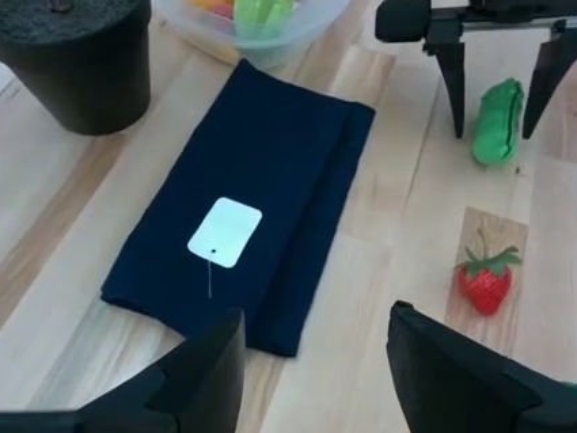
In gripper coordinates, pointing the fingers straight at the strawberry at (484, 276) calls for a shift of 12.0 centimetres to the right and 5.3 centimetres down.
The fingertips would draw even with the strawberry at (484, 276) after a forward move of 15.3 centimetres.
